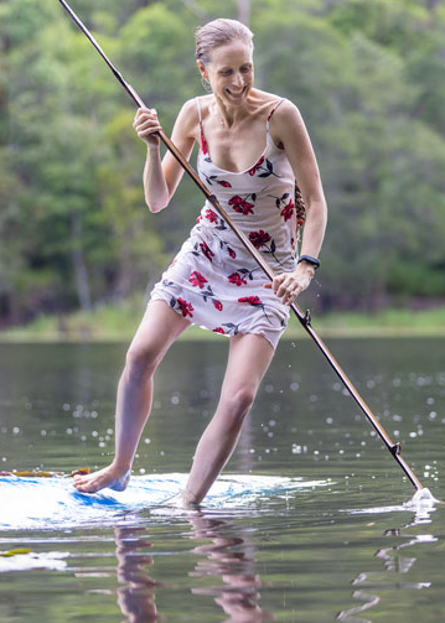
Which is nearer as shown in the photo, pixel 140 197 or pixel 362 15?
pixel 140 197

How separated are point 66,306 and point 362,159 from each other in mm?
9166

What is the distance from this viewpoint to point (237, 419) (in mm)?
5995

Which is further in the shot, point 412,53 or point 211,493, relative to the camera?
point 412,53

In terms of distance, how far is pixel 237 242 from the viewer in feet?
19.9

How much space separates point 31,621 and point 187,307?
238 centimetres

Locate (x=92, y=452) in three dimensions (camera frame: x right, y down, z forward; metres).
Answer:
(-0.73, 0.79, 8.77)

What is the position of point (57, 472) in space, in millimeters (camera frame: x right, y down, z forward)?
(-811, 793, 7679)

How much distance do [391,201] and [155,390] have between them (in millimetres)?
28046

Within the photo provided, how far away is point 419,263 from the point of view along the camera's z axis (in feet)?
152

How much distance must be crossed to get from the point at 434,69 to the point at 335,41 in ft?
12.2

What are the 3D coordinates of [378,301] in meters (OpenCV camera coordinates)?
(4.36, -0.28, 43.44)

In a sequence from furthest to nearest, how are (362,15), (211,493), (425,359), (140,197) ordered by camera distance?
(362,15)
(140,197)
(425,359)
(211,493)

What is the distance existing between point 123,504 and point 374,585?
7.10ft

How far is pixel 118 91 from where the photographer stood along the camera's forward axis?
45.9 m

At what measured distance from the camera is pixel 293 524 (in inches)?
223

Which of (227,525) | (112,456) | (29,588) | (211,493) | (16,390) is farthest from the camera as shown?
(16,390)

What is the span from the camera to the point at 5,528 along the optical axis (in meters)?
5.64

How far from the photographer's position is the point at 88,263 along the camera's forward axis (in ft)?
143

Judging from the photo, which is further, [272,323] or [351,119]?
[351,119]

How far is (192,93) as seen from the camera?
4154cm

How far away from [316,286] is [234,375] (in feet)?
1.73

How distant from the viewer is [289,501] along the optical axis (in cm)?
641
